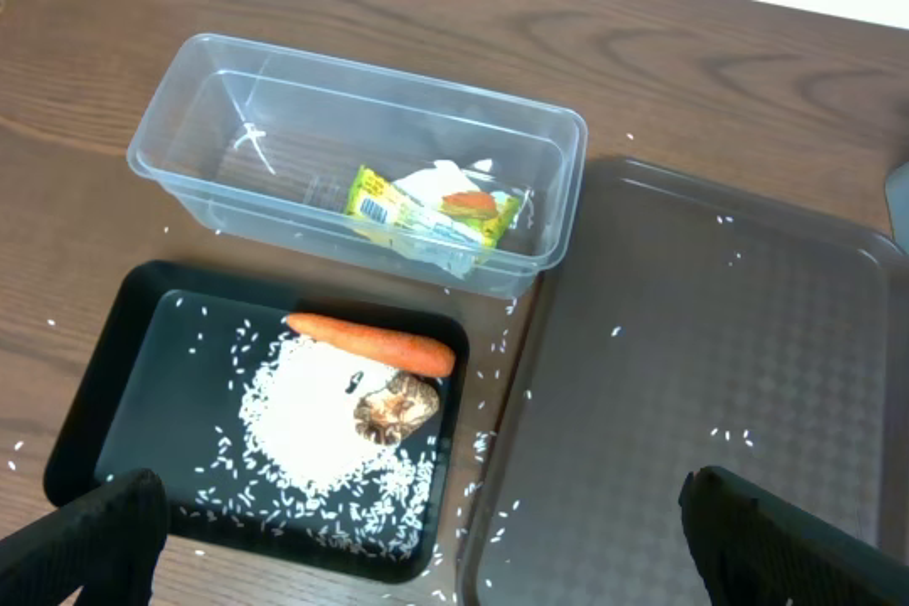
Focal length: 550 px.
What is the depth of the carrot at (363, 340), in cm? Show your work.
Real span ≈ 13.5 cm
Edges: (287, 322), (454, 363)
Span in pixels = √((454 - 287)² + (363 - 322)²) = 172 px
Distance from the camera = focal length · real span / span in pixels = 550 · 13.5 / 172 = 43.2 cm
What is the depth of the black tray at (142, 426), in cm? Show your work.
Real span ≈ 27.7 cm
Edges: (84, 376), (449, 457)
Span in pixels = √((449 - 84)² + (457 - 376)²) = 374 px
Distance from the camera = focal length · real span / span in pixels = 550 · 27.7 / 374 = 40.7 cm
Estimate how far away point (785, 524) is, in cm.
7.2
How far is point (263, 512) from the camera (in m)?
0.40
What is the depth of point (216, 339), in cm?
43.7
